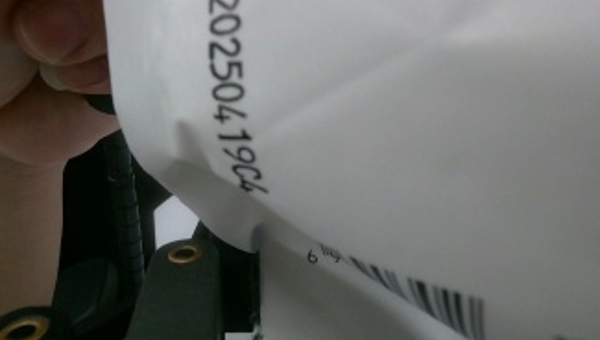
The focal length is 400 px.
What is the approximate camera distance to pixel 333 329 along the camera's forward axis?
0.093m

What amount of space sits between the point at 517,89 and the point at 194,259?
0.222ft

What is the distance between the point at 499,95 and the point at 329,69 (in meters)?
0.021

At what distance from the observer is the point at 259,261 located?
9.5 centimetres

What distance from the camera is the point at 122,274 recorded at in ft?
1.116

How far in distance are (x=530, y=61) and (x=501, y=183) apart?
0.56 inches

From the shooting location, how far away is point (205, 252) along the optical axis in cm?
8.7

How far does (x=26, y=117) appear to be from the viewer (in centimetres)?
13.7

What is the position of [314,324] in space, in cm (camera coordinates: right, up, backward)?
(0.3, -3.6, -9.4)

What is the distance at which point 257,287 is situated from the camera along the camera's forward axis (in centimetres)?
9.4

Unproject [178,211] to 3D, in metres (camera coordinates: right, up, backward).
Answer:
(-0.122, -0.042, -0.400)

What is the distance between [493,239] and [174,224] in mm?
369

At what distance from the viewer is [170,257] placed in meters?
0.084

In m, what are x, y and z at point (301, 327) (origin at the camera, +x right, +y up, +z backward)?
(0.000, -0.037, -0.094)

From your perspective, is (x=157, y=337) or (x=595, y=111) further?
(x=157, y=337)

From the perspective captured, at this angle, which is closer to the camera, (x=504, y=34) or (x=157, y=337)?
(x=504, y=34)

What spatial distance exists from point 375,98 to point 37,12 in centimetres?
9.5

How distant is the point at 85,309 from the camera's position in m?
0.296

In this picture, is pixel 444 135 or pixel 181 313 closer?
pixel 444 135

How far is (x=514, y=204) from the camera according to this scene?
0.049 metres
